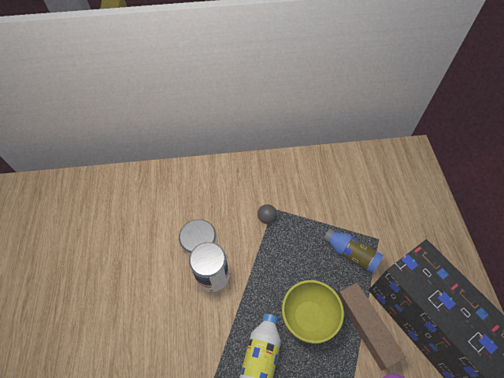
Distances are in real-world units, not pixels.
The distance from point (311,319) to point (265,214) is 24 centimeters.
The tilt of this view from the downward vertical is 31 degrees.
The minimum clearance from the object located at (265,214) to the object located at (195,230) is 10 centimeters.
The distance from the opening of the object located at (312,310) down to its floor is 5 centimeters.
